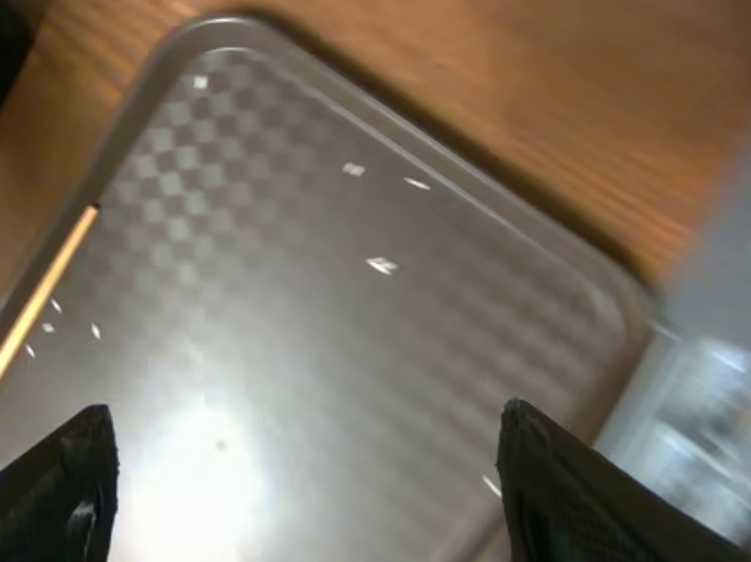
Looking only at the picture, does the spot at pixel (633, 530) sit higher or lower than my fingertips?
The spot at pixel (633, 530) is lower in the picture.

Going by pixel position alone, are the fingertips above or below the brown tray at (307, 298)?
In the picture, the fingertips are below the brown tray at (307, 298).

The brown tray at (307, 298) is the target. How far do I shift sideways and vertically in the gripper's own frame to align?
To line the gripper up with the brown tray at (307, 298) in its own frame, it should move 0.4 cm left and 8.6 cm down.

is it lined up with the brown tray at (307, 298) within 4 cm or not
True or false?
False.

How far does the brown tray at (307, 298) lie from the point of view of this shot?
The camera is 31.1 cm from the brown tray at (307, 298).

